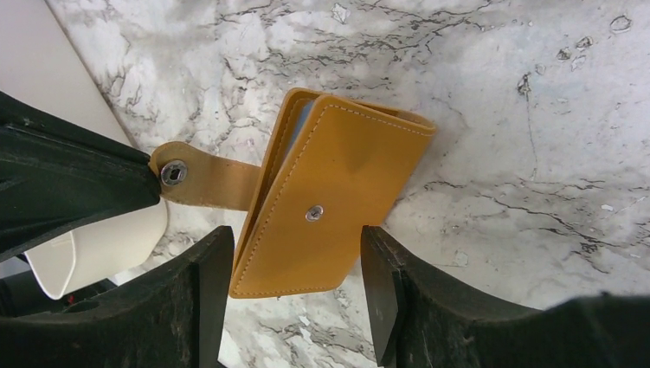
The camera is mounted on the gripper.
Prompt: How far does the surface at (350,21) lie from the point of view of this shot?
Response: 19.7 centimetres

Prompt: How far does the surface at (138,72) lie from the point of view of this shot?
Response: 31.1 centimetres

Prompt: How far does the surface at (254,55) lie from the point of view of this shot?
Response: 23.7 centimetres

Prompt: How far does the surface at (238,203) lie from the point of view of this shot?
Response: 15.2 centimetres

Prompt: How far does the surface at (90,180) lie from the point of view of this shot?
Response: 10.9 centimetres

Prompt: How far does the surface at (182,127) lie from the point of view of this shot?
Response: 28.9 centimetres

